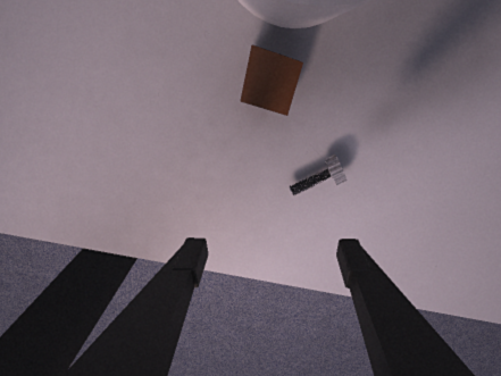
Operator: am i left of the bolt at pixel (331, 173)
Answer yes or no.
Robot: yes
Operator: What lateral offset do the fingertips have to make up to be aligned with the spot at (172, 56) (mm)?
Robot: 55 mm to the left
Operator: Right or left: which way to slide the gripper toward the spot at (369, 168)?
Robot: right
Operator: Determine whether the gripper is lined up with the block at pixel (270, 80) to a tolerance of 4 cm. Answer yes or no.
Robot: no
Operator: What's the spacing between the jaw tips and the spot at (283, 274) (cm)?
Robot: roughly 12 cm
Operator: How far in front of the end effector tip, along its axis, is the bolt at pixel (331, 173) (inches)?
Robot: roughly 2 in
